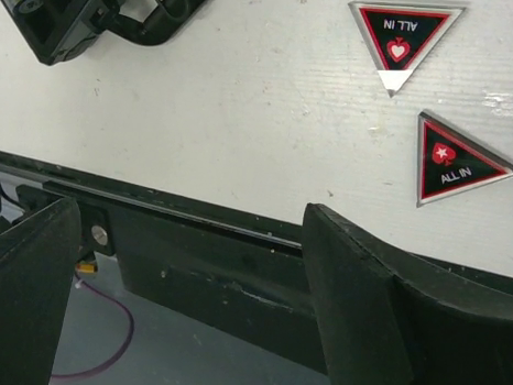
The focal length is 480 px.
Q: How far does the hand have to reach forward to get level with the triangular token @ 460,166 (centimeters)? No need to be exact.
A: 11cm
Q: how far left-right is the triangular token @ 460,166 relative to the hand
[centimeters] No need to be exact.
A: right 18cm
